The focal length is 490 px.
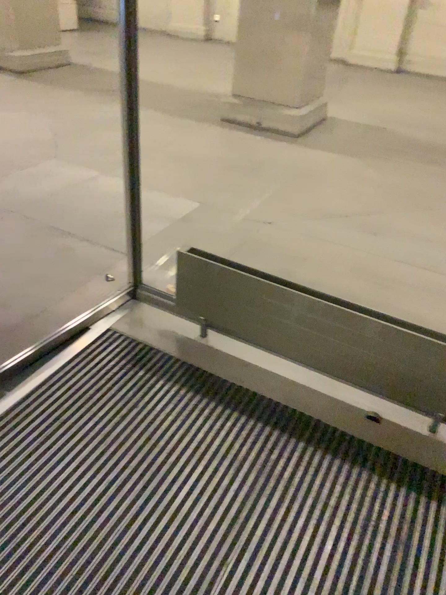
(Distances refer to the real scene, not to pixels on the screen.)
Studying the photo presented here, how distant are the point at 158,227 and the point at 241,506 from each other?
1.87 m

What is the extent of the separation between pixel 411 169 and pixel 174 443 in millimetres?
3455

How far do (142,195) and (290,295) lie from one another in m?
1.83

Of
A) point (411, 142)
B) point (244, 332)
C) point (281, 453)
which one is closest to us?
point (281, 453)

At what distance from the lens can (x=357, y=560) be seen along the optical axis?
1.40 m

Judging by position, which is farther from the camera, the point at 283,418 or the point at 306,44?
the point at 306,44

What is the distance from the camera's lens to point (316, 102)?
475cm

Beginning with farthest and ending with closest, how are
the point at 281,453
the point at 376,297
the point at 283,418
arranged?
1. the point at 376,297
2. the point at 283,418
3. the point at 281,453

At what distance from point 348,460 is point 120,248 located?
1.68 metres

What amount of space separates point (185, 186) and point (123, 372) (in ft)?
6.29

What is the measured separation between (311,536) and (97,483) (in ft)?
2.20

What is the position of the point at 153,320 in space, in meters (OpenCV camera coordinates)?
(-0.31, 0.13, 2.23)

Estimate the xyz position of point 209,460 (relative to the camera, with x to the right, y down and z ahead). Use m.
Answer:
(-0.04, 0.57, 1.65)

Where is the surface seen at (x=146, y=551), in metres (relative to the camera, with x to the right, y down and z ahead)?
(-0.21, 0.73, 1.38)

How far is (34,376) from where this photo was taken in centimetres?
189

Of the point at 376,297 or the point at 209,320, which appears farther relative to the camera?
the point at 376,297

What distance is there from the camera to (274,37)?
4434mm

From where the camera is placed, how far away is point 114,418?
1761mm

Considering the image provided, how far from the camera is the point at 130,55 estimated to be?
5.85ft

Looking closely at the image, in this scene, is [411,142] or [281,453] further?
[411,142]

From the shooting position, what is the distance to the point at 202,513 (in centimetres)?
149

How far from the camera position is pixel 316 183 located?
12.4 feet

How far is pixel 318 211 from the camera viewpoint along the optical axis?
3.37 metres
